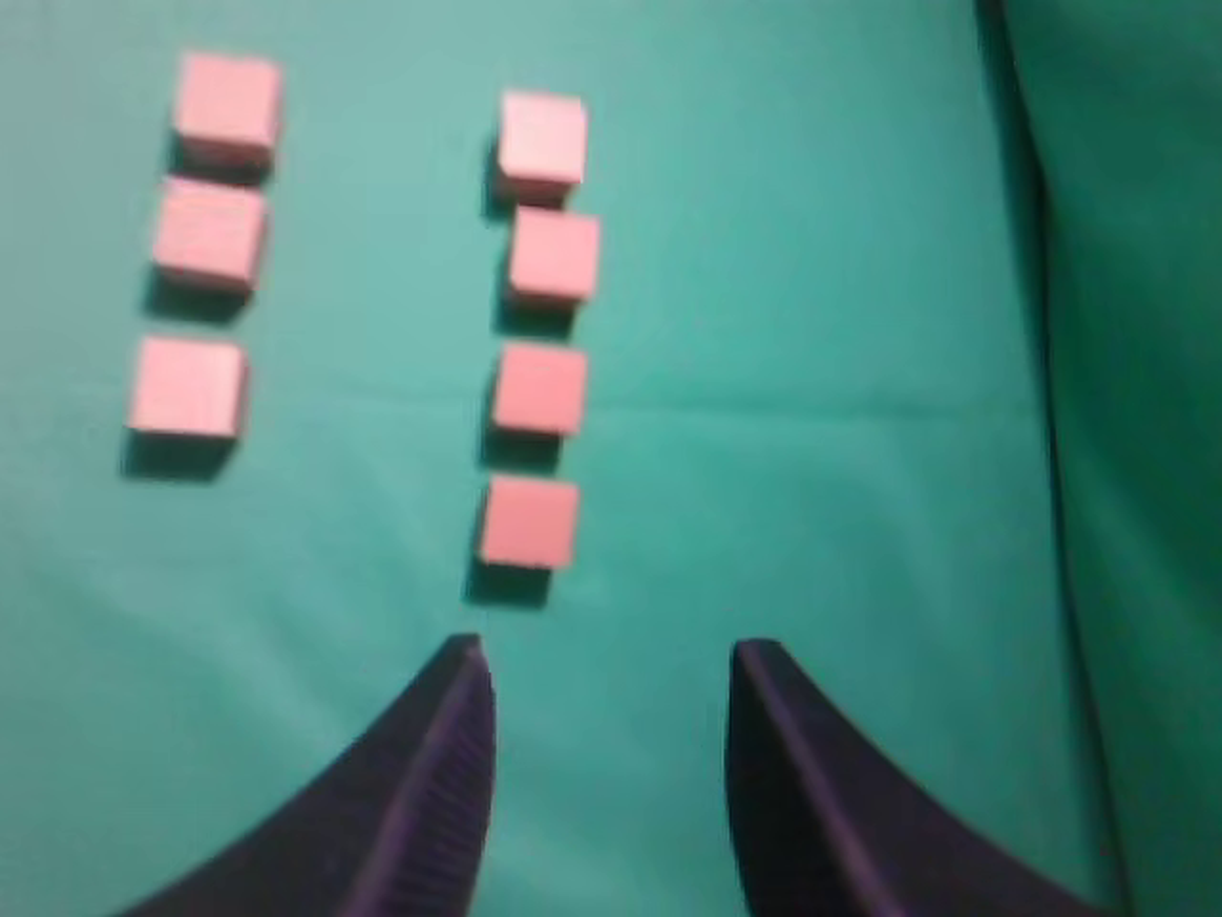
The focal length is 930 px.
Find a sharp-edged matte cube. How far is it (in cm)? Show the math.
Location: (541, 383)
Edges: (497, 384), (584, 394)
Size in pixels = sqrt((584 - 497)^2 + (394 - 384)^2) = 88 px
True size: about 3.2 cm
Distance from the camera = focal length * true size / size in pixels = 930 * 3.2 / 88 = 33.8 cm
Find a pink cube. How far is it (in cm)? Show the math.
Location: (188, 381)
Edges: (185, 434), (193, 341)
Size in pixels = sqrt((193 - 185)^2 + (434 - 341)^2) = 93 px
True size: about 3.1 cm
Distance from the camera = focal length * true size / size in pixels = 930 * 3.1 / 93 = 31.0 cm
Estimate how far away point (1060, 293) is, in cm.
40.6
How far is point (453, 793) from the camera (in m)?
0.093
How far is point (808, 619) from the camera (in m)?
0.376
